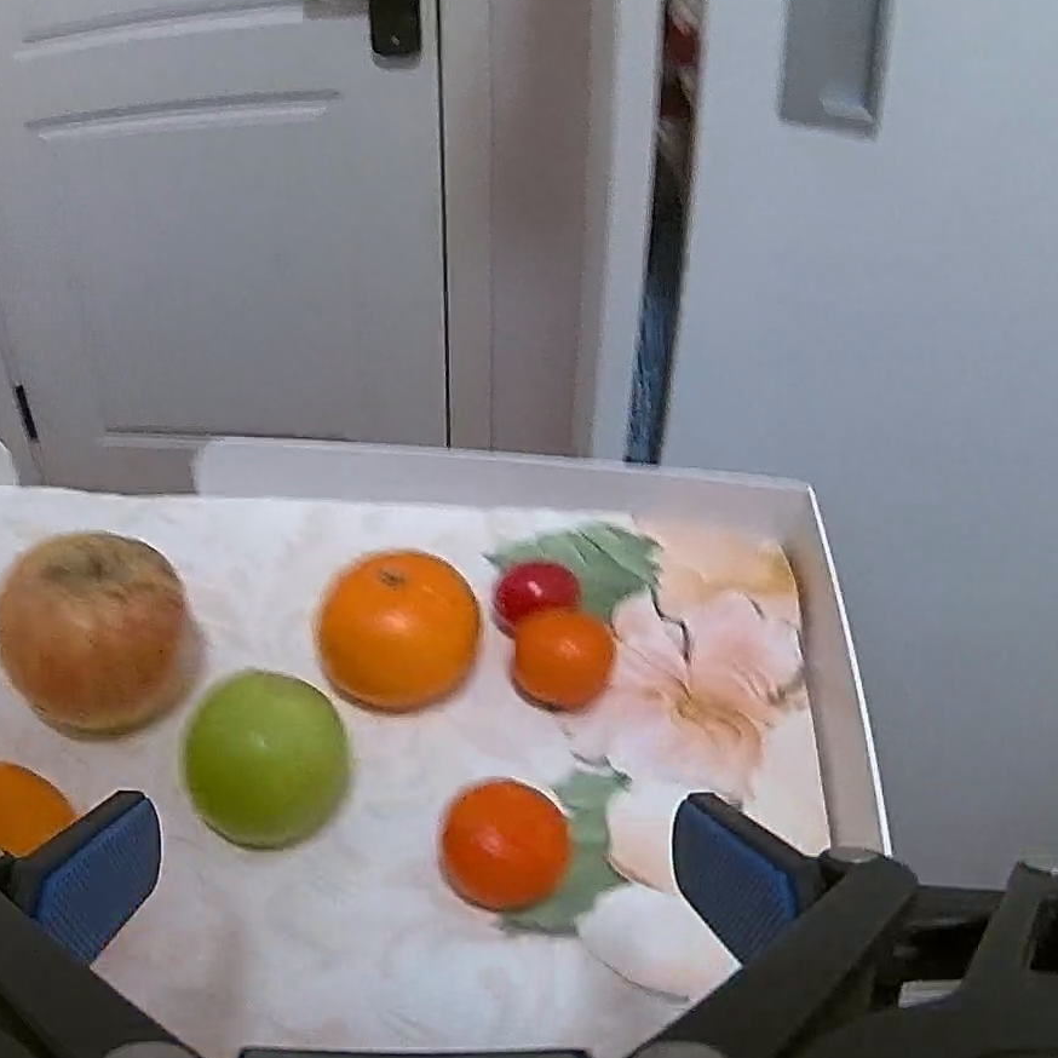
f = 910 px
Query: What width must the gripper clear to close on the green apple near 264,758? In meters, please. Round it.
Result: 0.05 m
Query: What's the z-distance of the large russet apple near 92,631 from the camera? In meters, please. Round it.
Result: 0.29 m
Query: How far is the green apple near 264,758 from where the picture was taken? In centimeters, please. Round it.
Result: 27 cm
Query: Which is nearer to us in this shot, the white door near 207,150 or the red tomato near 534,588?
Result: the red tomato
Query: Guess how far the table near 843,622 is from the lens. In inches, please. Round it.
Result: 12 in
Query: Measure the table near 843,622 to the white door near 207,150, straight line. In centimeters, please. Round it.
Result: 116 cm
